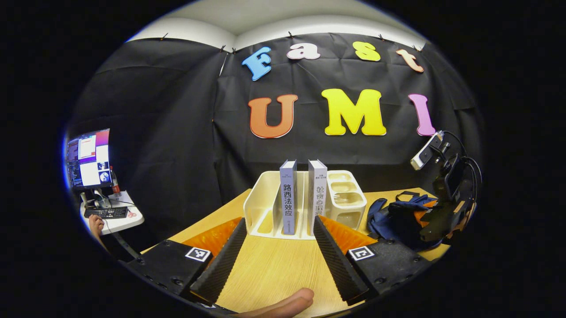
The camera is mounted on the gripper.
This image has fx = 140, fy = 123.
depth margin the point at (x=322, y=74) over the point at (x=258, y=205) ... 20 centimeters
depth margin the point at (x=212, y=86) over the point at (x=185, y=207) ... 12 centimeters
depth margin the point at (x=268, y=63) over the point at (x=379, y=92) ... 21 centimeters
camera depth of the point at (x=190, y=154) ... 72 centimeters
